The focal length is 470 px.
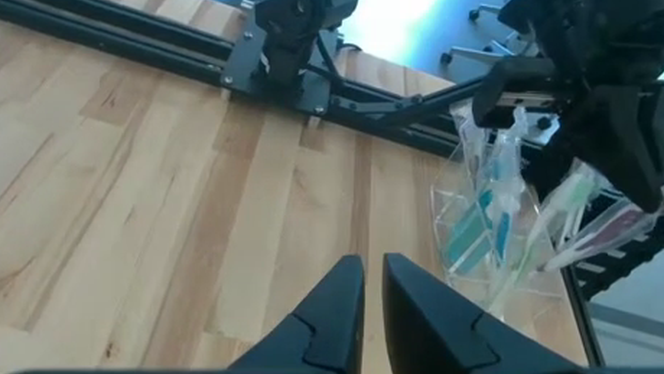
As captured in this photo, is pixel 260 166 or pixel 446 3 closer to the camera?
pixel 260 166

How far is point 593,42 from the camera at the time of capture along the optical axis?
0.987 feet

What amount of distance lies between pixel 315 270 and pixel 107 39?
1.159 feet

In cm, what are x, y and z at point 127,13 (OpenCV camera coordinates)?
(-24.4, -20.7, 55.7)

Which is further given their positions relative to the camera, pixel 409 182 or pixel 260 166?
pixel 409 182

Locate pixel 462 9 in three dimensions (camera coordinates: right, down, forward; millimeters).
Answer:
(862, -1172, 3081)

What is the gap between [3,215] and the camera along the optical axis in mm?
364

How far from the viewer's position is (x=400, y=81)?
0.69m

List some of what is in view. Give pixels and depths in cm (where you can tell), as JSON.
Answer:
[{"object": "brush", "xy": [619, 215], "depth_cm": 31.4}, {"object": "see-through holder", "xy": [487, 233]}]

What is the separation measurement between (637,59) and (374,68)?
1.385ft

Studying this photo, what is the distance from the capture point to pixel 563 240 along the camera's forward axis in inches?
13.69

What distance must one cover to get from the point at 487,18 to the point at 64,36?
2976 mm

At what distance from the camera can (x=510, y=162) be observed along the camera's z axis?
1.336 ft

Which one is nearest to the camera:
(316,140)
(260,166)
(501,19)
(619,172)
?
(619,172)

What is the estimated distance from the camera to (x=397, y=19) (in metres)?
2.69

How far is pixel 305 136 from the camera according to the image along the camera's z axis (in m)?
0.54

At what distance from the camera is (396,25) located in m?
2.63

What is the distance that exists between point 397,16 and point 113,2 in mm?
2361
